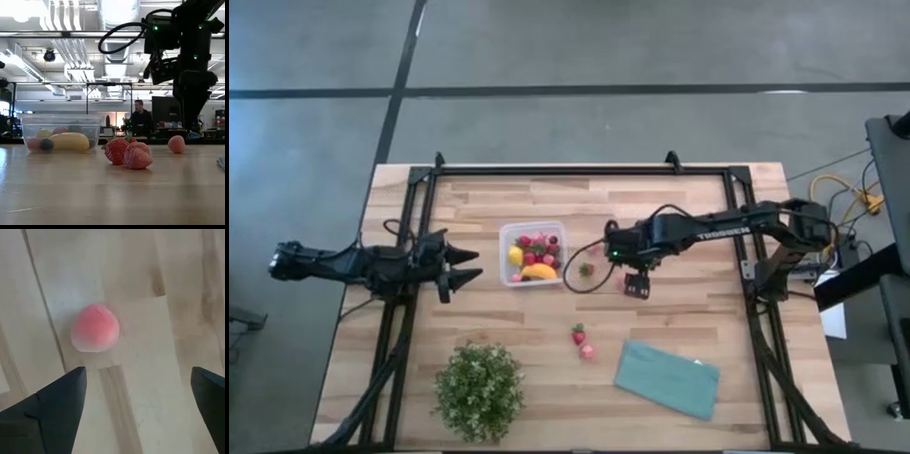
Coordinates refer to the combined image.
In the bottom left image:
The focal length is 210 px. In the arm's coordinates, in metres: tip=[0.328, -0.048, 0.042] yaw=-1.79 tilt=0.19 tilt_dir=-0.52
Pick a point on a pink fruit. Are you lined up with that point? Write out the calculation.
Pink fruit: pixel (95, 327)
Spot straight below the gripper: (135, 354)
Offset right in the picture ~ -0.029 m
Offset up in the picture ~ 0.021 m
Picture right, in the arm's axes = (cos(yaw), sin(yaw)) = (cos(-1.79), sin(-1.79)) = (-0.217, -0.976)
Picture up, in the arm's axes = (-sin(yaw), cos(yaw)) = (0.976, -0.217)
Move = offset right * picture right + offset up * picture up = -0.029 * (-0.217, -0.976) + 0.021 * (0.976, -0.217) = (0.027, 0.024) m
New position = tip + move = (0.328, -0.048) + (0.027, 0.024) = (0.355, -0.024) m
Distance to move = sqrt(0.027**2 + 0.024**2) = 0.036 m
Lined up (within 0.02 m)? 0.036 >= 0.02, so no
